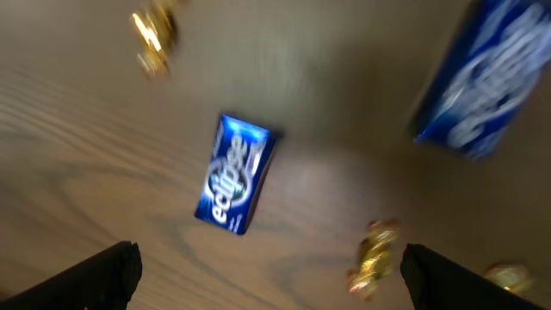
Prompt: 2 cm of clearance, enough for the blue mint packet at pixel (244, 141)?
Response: Nope.

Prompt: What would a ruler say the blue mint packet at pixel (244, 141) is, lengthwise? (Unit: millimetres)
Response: Estimated 73 mm.

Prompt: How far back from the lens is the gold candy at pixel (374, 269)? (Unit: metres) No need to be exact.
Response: Approximately 0.19 m.

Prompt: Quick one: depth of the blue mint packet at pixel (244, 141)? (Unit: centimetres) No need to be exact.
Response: I'd estimate 17 cm.

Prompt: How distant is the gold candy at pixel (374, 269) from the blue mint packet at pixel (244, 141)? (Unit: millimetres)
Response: They're about 121 mm apart.

